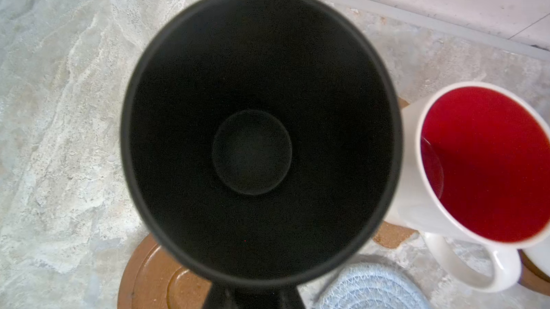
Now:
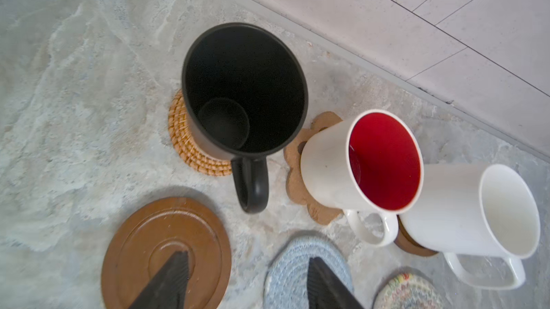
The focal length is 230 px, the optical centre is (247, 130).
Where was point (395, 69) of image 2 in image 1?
[491, 25]
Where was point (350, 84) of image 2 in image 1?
[418, 55]
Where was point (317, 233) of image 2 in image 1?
[381, 259]
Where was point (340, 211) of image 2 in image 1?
[415, 232]
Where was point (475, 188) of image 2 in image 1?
out of view
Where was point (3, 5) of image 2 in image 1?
[30, 29]
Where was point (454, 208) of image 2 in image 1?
out of view
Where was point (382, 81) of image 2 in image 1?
[469, 44]
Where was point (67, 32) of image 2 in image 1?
[84, 45]
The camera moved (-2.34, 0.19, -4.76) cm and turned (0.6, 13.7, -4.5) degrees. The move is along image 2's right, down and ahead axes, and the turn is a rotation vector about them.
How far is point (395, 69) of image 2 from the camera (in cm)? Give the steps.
Same point in image 1: (491, 25)
Lens distortion: small, but non-square pixels can throw off triangulation
Depth ≈ 37.7 cm
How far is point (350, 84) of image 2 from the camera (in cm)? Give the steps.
Same point in image 1: (418, 55)
Lens distortion: small
Without the rotation = (418, 55) rotated by (-0.6, -13.7, 4.5) degrees = (348, 77)
Parallax in y = 77 - 84 = -7 px, too small to triangulate
Depth ≈ 32.5 cm
